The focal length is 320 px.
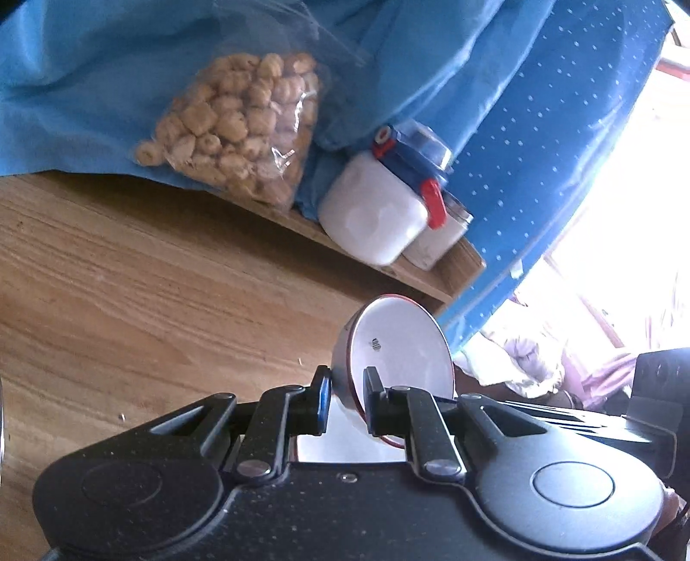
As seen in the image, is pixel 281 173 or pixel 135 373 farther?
pixel 281 173

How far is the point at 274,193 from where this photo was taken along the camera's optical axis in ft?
0.946

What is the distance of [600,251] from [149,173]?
2.911 metres

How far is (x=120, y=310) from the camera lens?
0.204 m

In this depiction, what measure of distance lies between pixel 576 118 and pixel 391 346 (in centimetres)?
49.9

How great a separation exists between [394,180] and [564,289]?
261.2cm

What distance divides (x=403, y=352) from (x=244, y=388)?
0.128 meters

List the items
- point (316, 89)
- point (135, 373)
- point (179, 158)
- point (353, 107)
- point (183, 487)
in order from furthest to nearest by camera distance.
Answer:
point (353, 107)
point (316, 89)
point (179, 158)
point (135, 373)
point (183, 487)

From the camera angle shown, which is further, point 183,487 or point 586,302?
point 586,302

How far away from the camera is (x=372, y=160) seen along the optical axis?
314mm

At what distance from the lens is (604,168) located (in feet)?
1.388

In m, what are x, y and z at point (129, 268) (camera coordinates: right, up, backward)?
(-0.192, 0.025, -0.235)

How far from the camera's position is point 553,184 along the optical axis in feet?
1.432

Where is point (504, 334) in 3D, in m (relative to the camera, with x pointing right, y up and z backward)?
(0.727, -0.172, -1.369)

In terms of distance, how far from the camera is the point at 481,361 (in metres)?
1.228

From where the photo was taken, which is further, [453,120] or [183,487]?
[453,120]

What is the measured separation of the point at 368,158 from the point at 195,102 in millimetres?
183

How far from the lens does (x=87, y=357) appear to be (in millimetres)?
162

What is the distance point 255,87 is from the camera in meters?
0.227

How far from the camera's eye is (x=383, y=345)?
0.182 meters

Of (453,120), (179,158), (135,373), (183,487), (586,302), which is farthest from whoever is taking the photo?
(586,302)

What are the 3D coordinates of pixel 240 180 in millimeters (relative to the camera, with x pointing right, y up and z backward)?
(-97, 105, -266)

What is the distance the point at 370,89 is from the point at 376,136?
5.4 cm
